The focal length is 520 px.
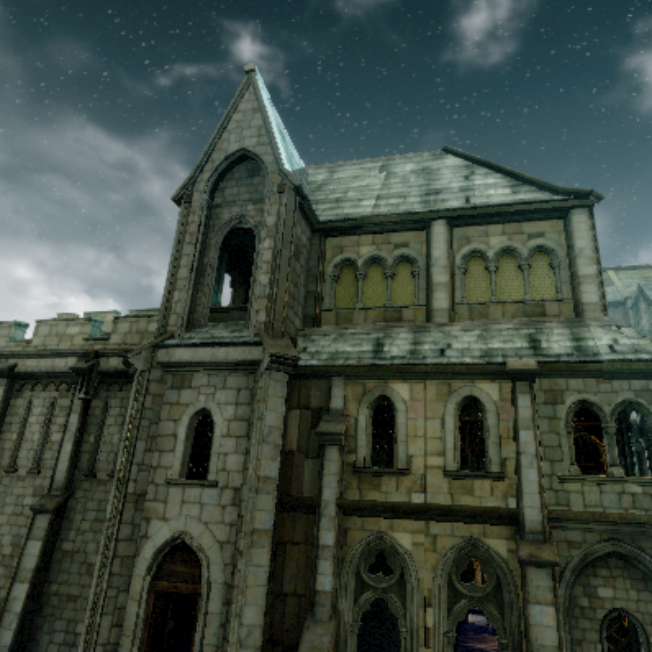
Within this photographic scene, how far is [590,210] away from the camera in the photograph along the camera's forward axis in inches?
622

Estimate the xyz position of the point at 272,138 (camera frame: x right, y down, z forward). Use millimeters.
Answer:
(-1736, -6191, 17008)

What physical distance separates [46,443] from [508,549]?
1507 centimetres

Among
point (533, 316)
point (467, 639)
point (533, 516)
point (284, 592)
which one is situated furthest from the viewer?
point (467, 639)

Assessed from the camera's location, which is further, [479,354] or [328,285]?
[328,285]

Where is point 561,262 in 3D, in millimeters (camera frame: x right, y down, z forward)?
(7098, -1934, 15605)

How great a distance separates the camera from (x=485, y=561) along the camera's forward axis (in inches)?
489

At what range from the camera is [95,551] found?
53.5 ft

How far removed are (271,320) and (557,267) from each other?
8.71 m

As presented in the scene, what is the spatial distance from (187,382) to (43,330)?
27.1ft

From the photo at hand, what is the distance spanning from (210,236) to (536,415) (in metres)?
11.2

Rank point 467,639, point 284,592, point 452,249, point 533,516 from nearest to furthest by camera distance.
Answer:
point 533,516, point 284,592, point 452,249, point 467,639

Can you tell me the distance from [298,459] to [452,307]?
6.45 meters

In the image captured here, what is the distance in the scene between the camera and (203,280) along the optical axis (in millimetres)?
16596

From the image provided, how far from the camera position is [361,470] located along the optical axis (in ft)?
44.7

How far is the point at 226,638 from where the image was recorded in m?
12.3

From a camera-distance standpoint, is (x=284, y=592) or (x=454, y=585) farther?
(x=284, y=592)

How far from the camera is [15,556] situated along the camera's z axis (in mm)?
16945

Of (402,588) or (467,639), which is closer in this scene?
(402,588)

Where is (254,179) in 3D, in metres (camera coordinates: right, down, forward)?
(-2.39, -4.98, 17.55)

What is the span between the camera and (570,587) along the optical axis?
11.9 metres

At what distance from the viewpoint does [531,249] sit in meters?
16.0

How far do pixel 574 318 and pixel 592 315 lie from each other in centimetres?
50
